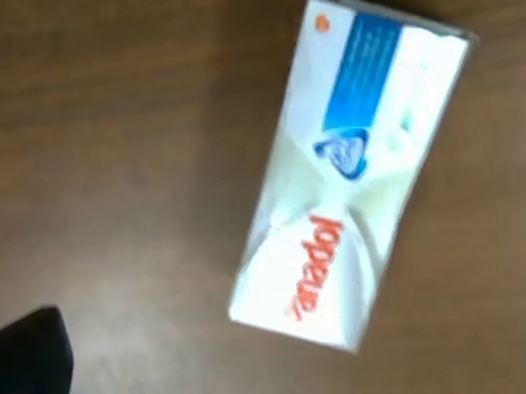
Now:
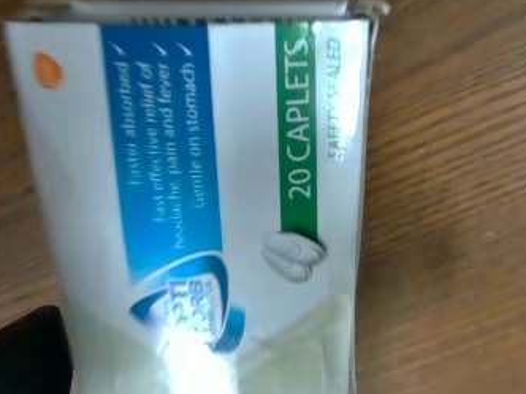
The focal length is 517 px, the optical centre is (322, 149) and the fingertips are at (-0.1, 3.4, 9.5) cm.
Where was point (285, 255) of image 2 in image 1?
[396, 140]
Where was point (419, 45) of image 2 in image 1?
[481, 59]
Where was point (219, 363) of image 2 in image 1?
[344, 185]
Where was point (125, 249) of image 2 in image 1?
[325, 114]
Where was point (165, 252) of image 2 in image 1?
[343, 121]
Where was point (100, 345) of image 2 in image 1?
[290, 158]
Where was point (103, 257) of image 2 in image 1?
[312, 115]
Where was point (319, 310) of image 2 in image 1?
[400, 173]
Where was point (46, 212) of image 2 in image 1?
[289, 88]
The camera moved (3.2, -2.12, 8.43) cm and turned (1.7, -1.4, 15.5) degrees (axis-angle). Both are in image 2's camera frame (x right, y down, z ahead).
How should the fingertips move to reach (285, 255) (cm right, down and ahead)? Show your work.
In image 1: (396, 140)
Lens distortion: small
With the camera's turn undone = (396, 140) rotated by (-1.7, 1.4, -15.5) degrees = (406, 134)
Shift in x = 406 - 285 = 121 px
Pixels from centre = 406 - 322 = 84 px
Depth = (focal length * move right - pixels from centre * move ahead) / shift = (517 * 3.2 - 84 * 8.43) / 121 = (1654.4 - 708.12) / 121 = 946.28 / 121 = 7.8 cm
Right of the camera = (x - centre x) * depth / focal length = (285 - 322) * 7.8 / 517 = -0.6 cm
Down from the camera = (y - centre y) * depth / focal length = (255 - 149) * 7.8 / 517 = 1.6 cm
From the fingertips = (right, down, depth) - fingertips = (-0.6, 1.6, 7.8) - (-0.1, 3.4, 9.5) = (-0.5, -1.8, -1.7) cm
Would closing now pinch that exact spot? no
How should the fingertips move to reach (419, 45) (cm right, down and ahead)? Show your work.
In image 1: (481, 59)
Lens distortion: small
With the camera's turn undone = (481, 59) rotated by (-1.7, 1.4, -15.5) degrees = (466, 33)
Shift in x = 466 - 419 = 47 px
Pixels from centre = 466 - 322 = 144 px
Depth = (focal length * move right - pixels from centre * move ahead) / shift = (517 * 3.2 - 144 * 8.43) / 47 = (1654.4 - 1213.92) / 47 = 440.48 / 47 = 9.4 cm
Right of the camera = (x - centre x) * depth / focal length = (419 - 322) * 9.4 / 517 = 1.8 cm
Down from the camera = (y - centre y) * depth / focal length = (45 - 149) * 9.4 / 517 = -1.9 cm
From the fingertips = (right, down, depth) - fingertips = (1.8, -1.9, 9.4) - (-0.1, 3.4, 9.5) = (1.9, -5.3, -0.1) cm
Would closing now pinch that exact spot? no
